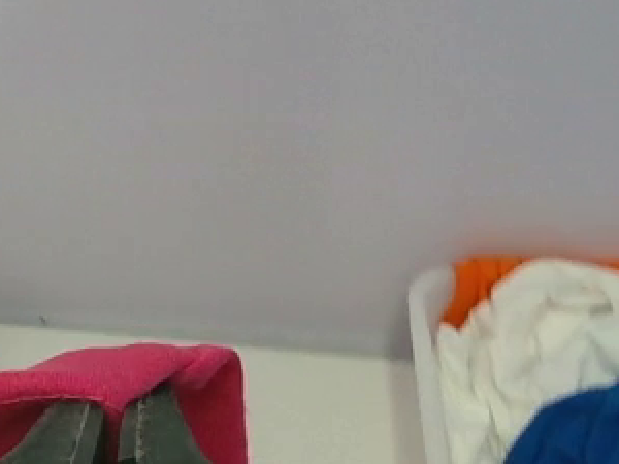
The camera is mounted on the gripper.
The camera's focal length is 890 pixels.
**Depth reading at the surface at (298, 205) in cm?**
75.7 cm.

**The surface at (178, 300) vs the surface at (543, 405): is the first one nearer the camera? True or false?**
False.

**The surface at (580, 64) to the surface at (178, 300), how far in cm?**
39.5 cm.

